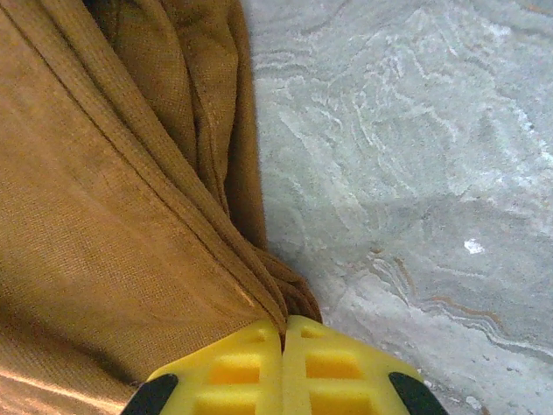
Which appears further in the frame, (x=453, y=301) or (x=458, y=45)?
(x=453, y=301)

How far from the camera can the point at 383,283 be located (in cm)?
10.7

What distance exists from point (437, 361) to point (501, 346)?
20 mm

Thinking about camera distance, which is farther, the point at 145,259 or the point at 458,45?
the point at 145,259

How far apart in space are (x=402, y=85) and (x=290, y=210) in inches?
1.83

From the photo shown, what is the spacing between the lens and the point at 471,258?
98mm

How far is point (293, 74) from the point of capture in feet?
0.302

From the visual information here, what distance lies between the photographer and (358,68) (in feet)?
0.288

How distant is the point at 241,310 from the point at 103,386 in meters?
0.069

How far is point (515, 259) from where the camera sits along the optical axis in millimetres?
95

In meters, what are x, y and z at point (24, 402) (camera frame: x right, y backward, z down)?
(-0.109, -0.147, 0.084)

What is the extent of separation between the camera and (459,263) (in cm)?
9.9

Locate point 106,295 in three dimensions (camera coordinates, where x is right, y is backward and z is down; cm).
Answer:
(-6.0, -11.9, 3.1)

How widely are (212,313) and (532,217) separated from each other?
0.099 metres

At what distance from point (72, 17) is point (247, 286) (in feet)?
0.239

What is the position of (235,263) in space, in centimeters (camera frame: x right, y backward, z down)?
(-1.1, -9.0, 1.5)

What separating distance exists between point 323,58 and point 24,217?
107 millimetres

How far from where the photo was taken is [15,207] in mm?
111

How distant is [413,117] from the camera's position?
89mm

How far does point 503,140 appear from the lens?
0.086m

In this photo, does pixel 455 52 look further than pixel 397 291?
No
